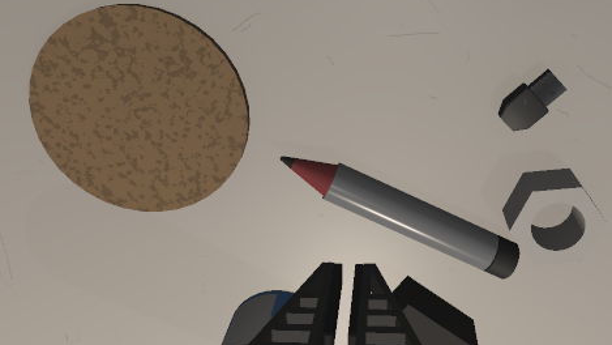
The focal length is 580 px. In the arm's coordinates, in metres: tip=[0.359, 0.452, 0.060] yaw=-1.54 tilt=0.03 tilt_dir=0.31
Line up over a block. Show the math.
Block: at (439, 328)
Spot straight below the gripper: (369, 120)
Gap right in the image ≈ 0.036 m
Gap up in the image ≈ -0.097 m
Image right, in the arm's axes = (cos(yaw), sin(yaw)) = (cos(-1.54), sin(-1.54)) = (0.031, -1.000)
Image up, in the arm's axes = (-sin(yaw), cos(yaw)) = (1.000, 0.031)
Move = gap right * image right + gap up * image up = 0.036 * (0.031, -1.000) + (-0.097) * (1.000, 0.031) = (-0.096, -0.039) m
New position = tip + move = (0.359, 0.452) + (-0.096, -0.039) = (0.263, 0.413) m
Distance to move = sqrt((-0.096)^2 + (-0.039)^2) = 0.104 m
Lined up before moving (within 0.02 m)? 0.104 >= 0.02, so no
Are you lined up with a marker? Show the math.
Marker: at (409, 216)
Spot straight below the gripper: (369, 120)
Gap right in the image ≈ 0.020 m
Gap up in the image ≈ -0.040 m
Image right, in the arm's axes = (cos(yaw), sin(yaw)) = (cos(-1.54), sin(-1.54)) = (0.031, -1.000)
Image up, in the arm's axes = (-sin(yaw), cos(yaw)) = (1.000, 0.031)
Move = gap right * image right + gap up * image up = 0.020 * (0.031, -1.000) + (-0.040) * (1.000, 0.031) = (-0.039, -0.021) m
New position = tip + move = (0.359, 0.452) + (-0.039, -0.021) = (0.320, 0.431) m
Distance to move = sqrt((-0.039)^2 + (-0.021)^2) = 0.044 m
Lined up (within 0.02 m)? 0.044 >= 0.02, so no
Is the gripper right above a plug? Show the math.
Plug: at (530, 101)
Spot straight below the gripper: (369, 120)
Gap right in the image ≈ 0.072 m
Gap up in the image ≈ 0.015 m
Image right, in the arm's axes = (cos(yaw), sin(yaw)) = (cos(-1.54), sin(-1.54)) = (0.031, -1.000)
Image up, in the arm's axes = (-sin(yaw), cos(yaw)) = (1.000, 0.031)
Move = gap right * image right + gap up * image up = 0.072 * (0.031, -1.000) + 0.015 * (1.000, 0.031) = (0.017, -0.072) m
New position = tip + move = (0.359, 0.452) + (0.017, -0.072) = (0.376, 0.380) m
Distance to move = sqrt(0.017^2 + (-0.072)^2) = 0.074 m
Lined up (within 0.02 m)? 0.074 >= 0.02, so no
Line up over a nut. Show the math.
Nut: at (561, 235)
Spot straight below the gripper: (369, 120)
Gap right in the image ≈ 0.093 m
Gap up in the image ≈ -0.053 m
Image right, in the arm's axes = (cos(yaw), sin(yaw)) = (cos(-1.54), sin(-1.54)) = (0.031, -1.000)
Image up, in the arm's axes = (-sin(yaw), cos(yaw)) = (1.000, 0.031)
Move = gap right * image right + gap up * image up = 0.093 * (0.031, -1.000) + (-0.053) * (1.000, 0.031) = (-0.050, -0.095) m
New position = tip + move = (0.359, 0.452) + (-0.050, -0.095) = (0.309, 0.357) m
Distance to move = sqrt((-0.050)^2 + (-0.095)^2) = 0.107 m
Lined up before moving (within 0.02 m)? 0.107 >= 0.02, so no
